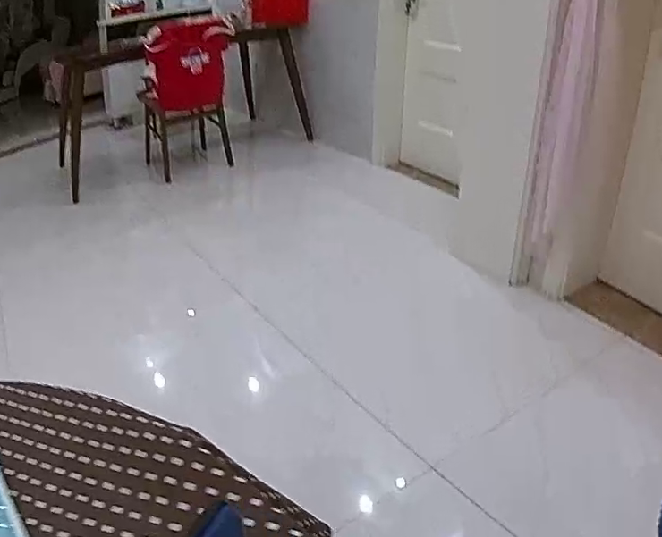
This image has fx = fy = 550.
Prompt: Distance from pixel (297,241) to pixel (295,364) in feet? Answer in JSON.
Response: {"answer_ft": 2.5}

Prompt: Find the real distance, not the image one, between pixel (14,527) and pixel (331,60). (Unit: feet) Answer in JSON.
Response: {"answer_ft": 10.2}

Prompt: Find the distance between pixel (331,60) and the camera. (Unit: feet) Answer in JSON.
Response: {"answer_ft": 10.0}

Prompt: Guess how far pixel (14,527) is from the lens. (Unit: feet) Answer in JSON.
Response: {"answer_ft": 0.7}

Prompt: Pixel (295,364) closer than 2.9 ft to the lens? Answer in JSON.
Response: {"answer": false}

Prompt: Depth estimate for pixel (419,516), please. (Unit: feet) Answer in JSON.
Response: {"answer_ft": 3.4}

